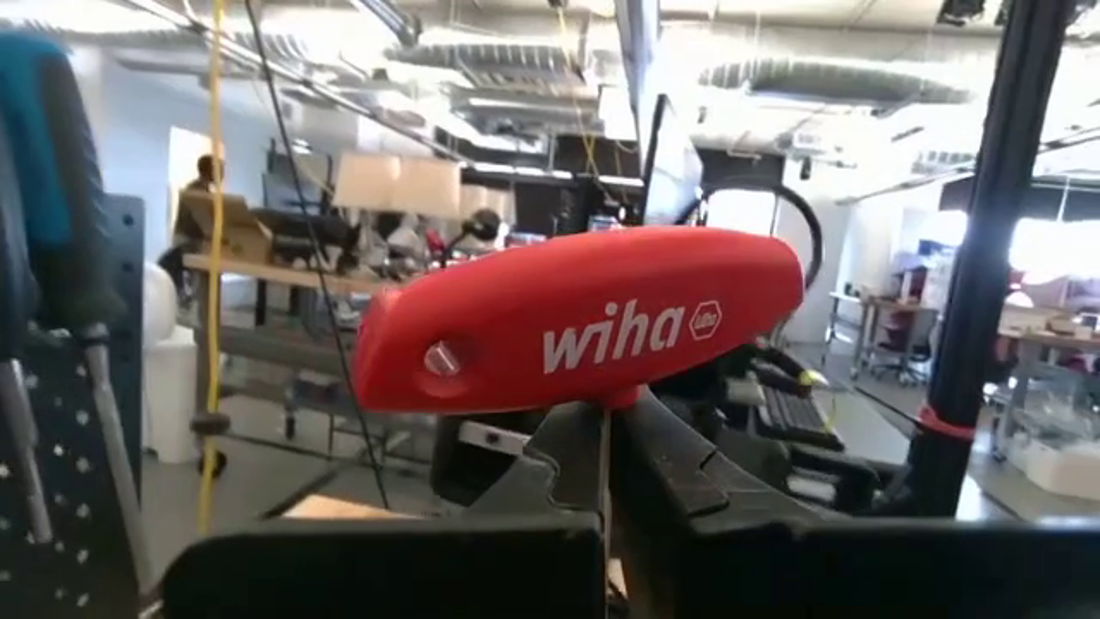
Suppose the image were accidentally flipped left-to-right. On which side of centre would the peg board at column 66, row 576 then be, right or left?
Right.
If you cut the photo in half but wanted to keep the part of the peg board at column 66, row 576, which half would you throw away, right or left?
Right.
